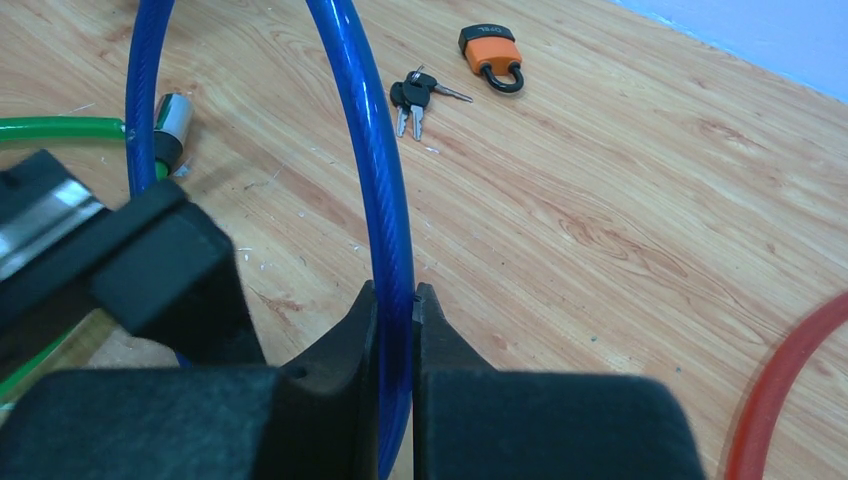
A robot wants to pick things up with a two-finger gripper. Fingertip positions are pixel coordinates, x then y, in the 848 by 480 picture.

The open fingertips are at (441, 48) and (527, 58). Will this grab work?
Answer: Yes

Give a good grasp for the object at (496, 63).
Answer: [[458, 67], [527, 68]]

